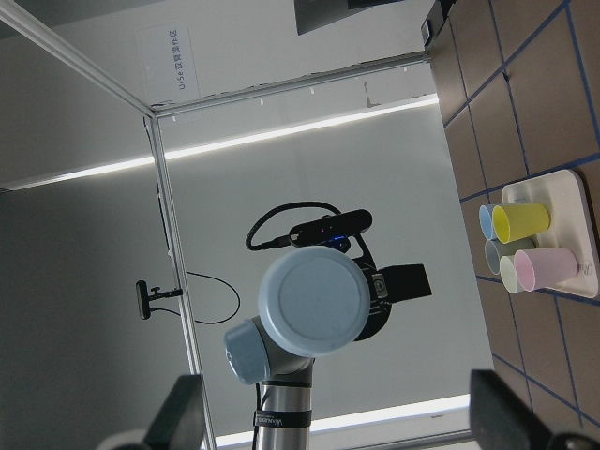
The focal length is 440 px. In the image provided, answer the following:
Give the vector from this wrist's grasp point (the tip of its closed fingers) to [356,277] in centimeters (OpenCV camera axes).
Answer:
(2.8, -1.9, 15.6)

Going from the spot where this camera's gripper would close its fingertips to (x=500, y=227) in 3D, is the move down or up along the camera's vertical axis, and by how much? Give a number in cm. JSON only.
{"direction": "up", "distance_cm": 5.3}

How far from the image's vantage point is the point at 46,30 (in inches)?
35.36

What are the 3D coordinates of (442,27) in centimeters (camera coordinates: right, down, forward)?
(38.9, -54.5, 120.1)

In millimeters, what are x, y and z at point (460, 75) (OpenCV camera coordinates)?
(417, -393, 1144)

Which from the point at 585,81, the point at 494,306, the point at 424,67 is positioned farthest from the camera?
the point at 424,67

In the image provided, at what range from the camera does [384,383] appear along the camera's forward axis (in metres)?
2.51

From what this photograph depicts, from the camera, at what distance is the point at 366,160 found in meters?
2.58

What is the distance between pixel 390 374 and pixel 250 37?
2.21m

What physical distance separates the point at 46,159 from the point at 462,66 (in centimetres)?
257.7

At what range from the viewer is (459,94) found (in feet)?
3.87

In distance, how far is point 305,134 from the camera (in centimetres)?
262.3

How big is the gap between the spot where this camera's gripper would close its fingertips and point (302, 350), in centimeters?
15.9

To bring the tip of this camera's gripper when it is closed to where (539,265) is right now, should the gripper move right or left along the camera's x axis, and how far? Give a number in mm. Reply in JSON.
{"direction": "right", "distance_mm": 405}

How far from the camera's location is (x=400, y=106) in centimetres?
257.4

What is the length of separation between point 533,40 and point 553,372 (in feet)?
2.24

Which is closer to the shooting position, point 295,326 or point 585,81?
point 295,326

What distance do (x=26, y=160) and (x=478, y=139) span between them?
273.2 centimetres

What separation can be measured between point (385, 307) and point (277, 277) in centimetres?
10.5

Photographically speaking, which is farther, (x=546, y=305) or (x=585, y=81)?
(x=546, y=305)

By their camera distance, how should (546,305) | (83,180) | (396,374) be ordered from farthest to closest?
(83,180)
(396,374)
(546,305)

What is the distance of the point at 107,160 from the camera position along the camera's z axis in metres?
2.69

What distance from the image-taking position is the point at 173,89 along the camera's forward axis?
2.75 meters

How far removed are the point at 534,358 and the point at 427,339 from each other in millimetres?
1523

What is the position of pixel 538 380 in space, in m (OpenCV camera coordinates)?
(0.559, 0.366, 1.026)

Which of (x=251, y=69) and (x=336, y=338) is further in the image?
(x=251, y=69)

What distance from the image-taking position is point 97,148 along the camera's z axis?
2.70m
